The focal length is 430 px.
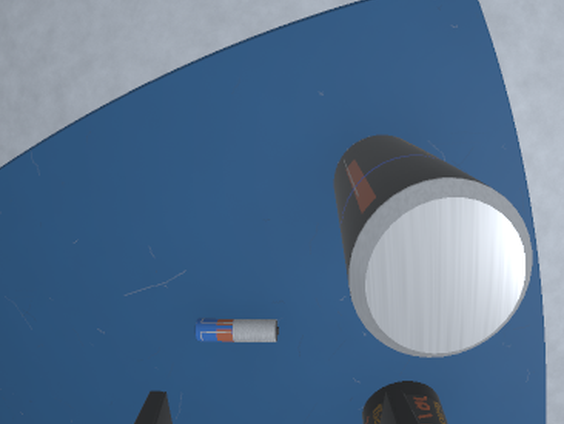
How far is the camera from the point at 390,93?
0.728 ft

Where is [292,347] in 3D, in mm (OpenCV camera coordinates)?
(6, 87, 267)

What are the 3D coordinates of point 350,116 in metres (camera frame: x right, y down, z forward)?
(0.036, -0.052, 0.227)

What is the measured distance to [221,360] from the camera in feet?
0.898

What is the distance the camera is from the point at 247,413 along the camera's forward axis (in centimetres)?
28.5

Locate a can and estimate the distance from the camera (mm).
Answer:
(427, 249), 104 mm

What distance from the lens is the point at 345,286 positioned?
0.829 feet

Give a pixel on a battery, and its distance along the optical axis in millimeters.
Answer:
[238,330], 251 millimeters

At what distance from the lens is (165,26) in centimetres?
104.8

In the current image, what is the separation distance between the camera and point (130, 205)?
25.1 cm

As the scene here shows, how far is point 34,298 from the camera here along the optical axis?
0.275 metres

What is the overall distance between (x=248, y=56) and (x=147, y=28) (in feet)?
3.232

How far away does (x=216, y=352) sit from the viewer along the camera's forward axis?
272 mm

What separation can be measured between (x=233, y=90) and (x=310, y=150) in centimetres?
5.3
